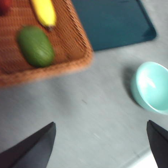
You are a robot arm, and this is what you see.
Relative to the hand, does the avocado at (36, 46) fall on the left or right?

To reach the avocado at (36, 46), the hand has to go left.

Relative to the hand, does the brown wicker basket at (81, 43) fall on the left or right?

To reach the brown wicker basket at (81, 43), the hand has to go left.

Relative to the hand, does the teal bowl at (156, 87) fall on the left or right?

To reach the teal bowl at (156, 87), the hand has to go right.

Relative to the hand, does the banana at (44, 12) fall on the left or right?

To reach the banana at (44, 12), the hand has to go left.

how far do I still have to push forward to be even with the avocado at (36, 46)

The along-axis distance from the fingertips to the avocado at (36, 46) works out to 17.8cm.

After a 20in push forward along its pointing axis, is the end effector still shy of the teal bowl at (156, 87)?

No.

